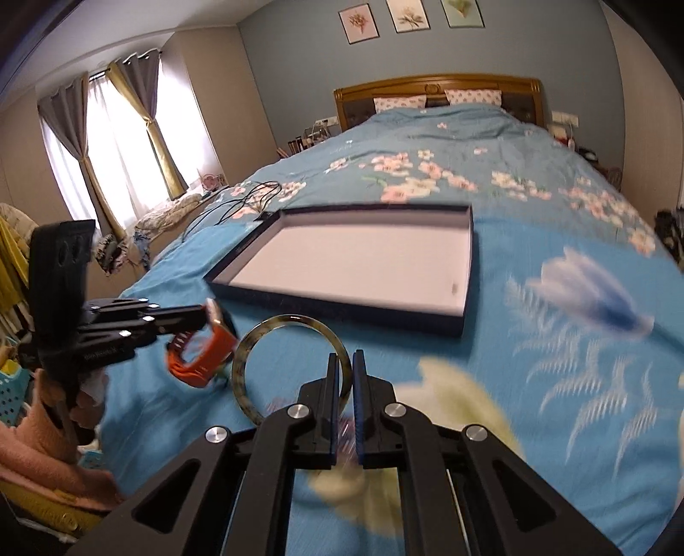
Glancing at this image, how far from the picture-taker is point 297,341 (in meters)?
0.229

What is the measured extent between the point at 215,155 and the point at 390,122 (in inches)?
65.09

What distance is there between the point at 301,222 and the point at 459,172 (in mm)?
582

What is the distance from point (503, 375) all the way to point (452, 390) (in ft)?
0.130

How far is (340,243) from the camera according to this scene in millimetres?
334

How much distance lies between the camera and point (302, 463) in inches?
2.56

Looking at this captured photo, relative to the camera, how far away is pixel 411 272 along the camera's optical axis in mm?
260

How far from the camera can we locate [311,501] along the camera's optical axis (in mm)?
124

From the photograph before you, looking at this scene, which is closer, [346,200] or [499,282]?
[499,282]

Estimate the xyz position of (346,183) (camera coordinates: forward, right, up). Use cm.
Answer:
(62.7, 0.7, 28.8)

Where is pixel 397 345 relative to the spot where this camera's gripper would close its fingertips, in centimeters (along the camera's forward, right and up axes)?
(7.0, 4.1, -0.2)

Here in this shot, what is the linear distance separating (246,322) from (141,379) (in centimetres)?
15.5

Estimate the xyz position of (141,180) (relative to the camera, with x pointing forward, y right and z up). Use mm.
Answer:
(1745, -1906, 1093)

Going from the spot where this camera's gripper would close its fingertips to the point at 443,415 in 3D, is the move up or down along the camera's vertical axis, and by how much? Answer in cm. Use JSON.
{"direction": "down", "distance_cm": 4.0}

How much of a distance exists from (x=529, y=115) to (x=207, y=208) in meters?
2.248

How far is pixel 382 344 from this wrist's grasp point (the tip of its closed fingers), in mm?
81

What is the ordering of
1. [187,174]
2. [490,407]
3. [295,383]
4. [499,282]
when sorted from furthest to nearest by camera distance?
1. [187,174]
2. [499,282]
3. [295,383]
4. [490,407]

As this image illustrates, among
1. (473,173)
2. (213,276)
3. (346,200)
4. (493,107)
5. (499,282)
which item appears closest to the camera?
(499,282)

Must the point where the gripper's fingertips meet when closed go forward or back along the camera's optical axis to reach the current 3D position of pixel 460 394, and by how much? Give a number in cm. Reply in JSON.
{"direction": "forward", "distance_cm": 2.6}

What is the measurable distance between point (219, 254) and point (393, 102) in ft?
6.584

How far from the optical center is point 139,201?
1798mm

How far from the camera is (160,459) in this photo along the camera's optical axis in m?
0.153

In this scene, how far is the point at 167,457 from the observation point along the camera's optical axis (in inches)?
6.12

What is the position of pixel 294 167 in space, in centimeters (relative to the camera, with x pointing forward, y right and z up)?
(116.0, -24.0, 63.2)

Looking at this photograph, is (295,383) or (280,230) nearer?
(295,383)

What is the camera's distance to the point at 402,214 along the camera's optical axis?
32.8 centimetres

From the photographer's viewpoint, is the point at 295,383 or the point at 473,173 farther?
the point at 473,173
